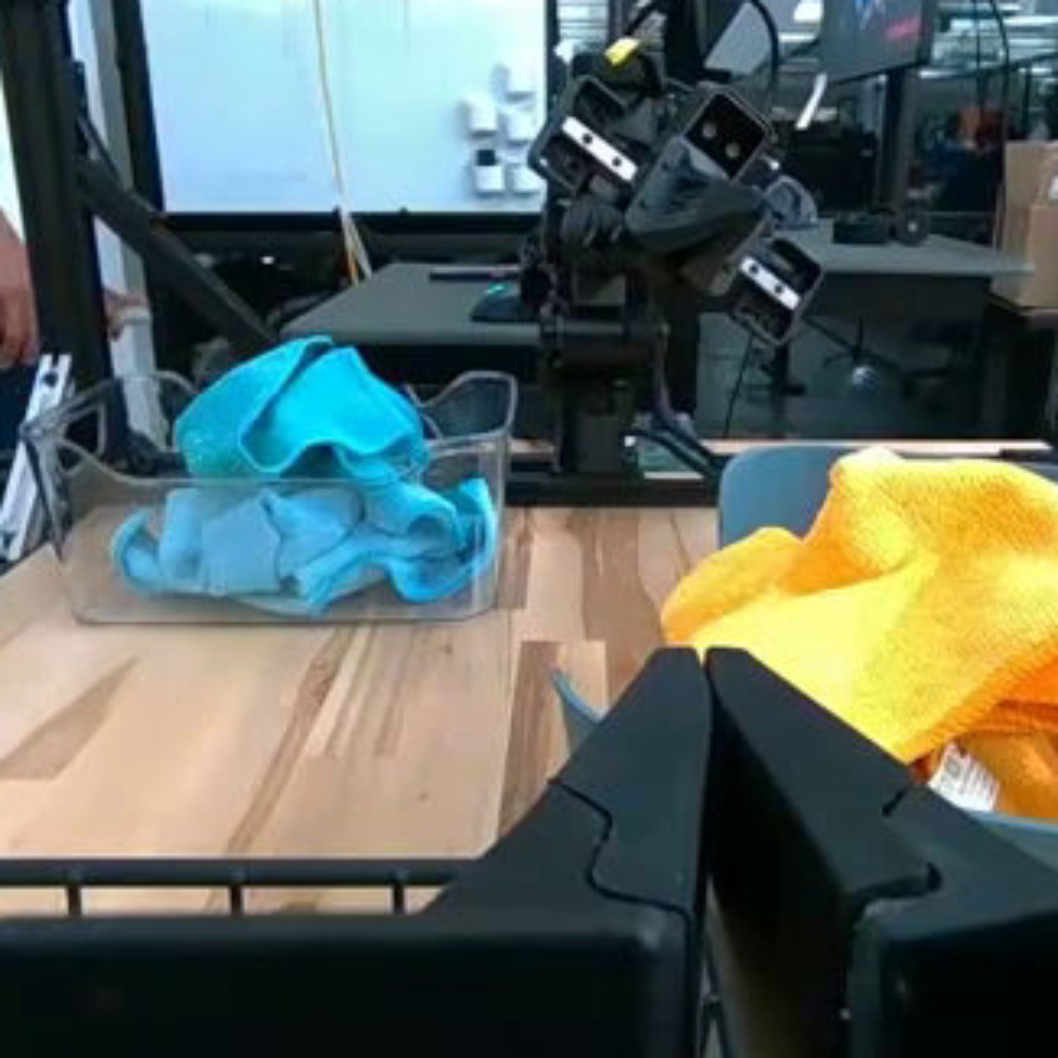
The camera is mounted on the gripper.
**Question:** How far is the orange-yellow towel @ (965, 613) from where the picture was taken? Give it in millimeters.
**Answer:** 297

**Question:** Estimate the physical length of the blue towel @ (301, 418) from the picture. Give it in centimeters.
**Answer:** 12.2

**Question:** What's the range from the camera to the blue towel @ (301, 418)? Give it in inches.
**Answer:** 22.2

